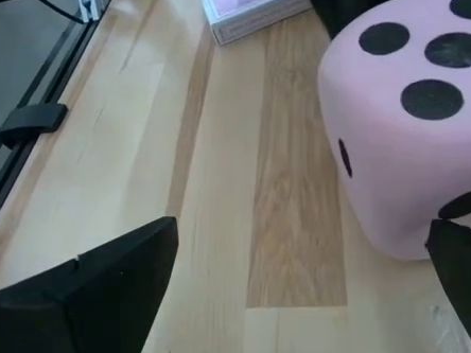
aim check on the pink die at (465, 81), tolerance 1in no
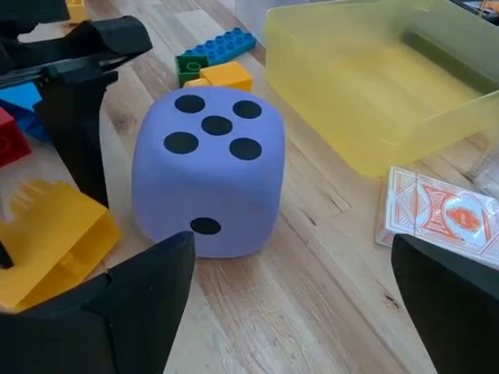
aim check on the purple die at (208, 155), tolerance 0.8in no
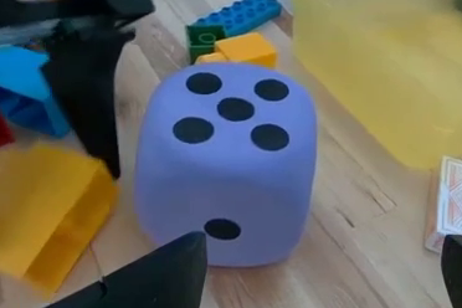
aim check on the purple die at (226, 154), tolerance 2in yes
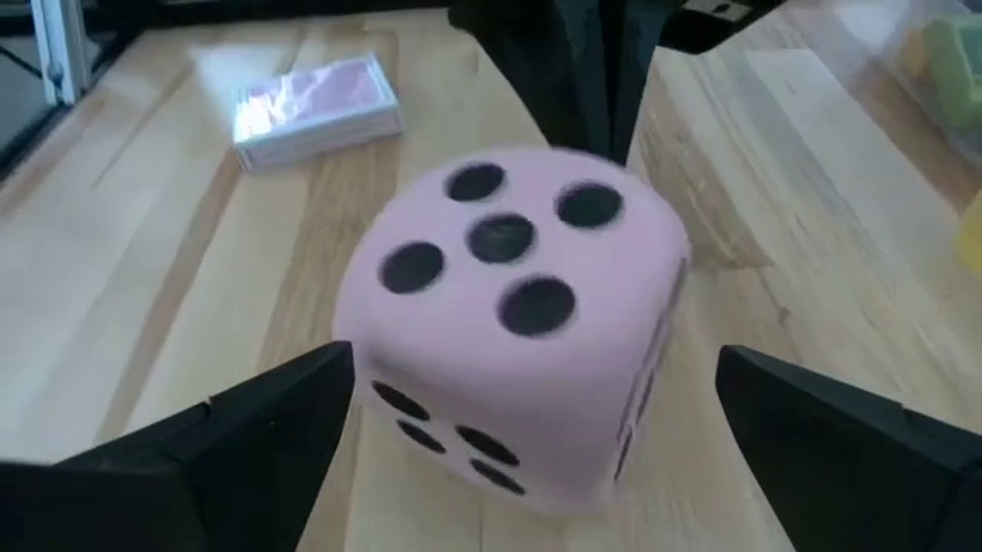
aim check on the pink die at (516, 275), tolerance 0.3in no
